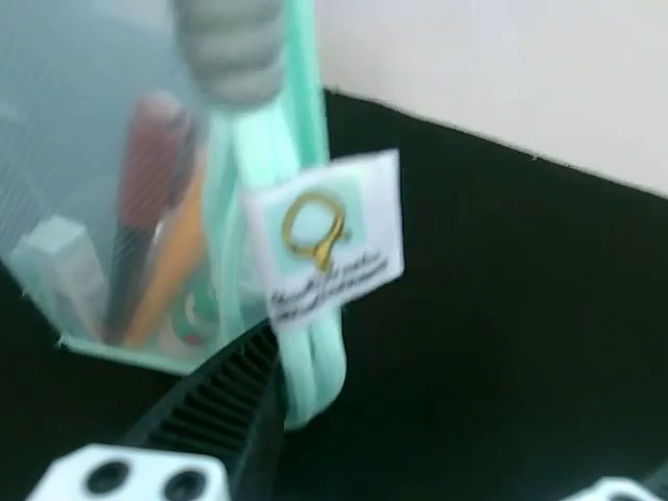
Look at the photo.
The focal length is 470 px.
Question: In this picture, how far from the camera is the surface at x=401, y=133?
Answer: 36.2 cm.

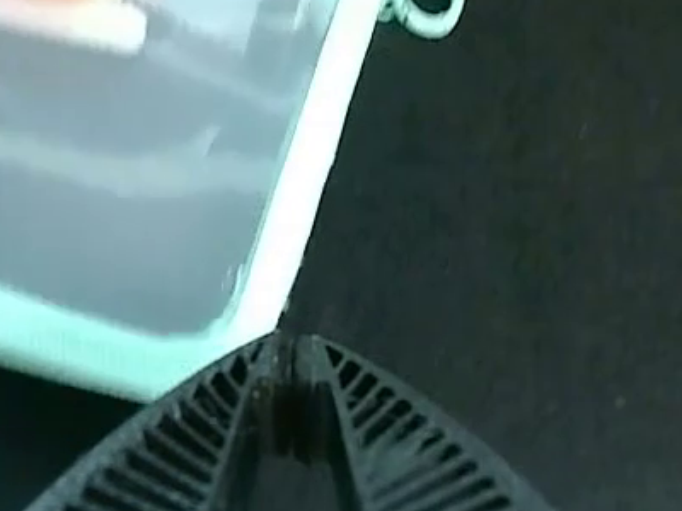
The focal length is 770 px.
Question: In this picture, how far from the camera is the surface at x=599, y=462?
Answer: 17.9 cm.

